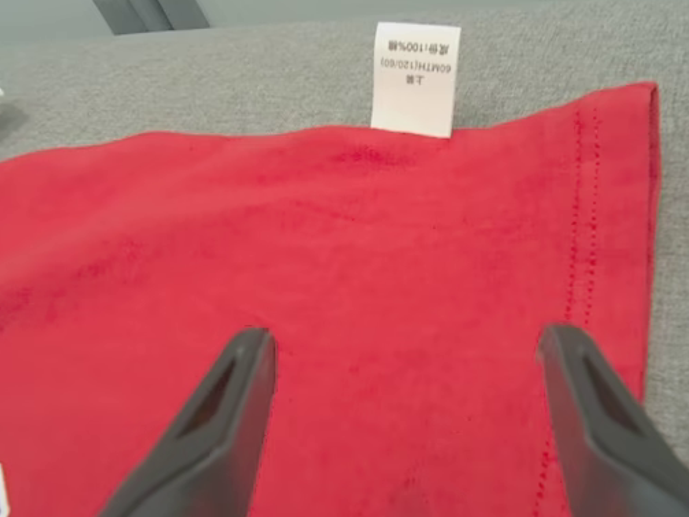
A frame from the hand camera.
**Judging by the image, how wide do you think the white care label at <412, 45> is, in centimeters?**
2.4 centimeters

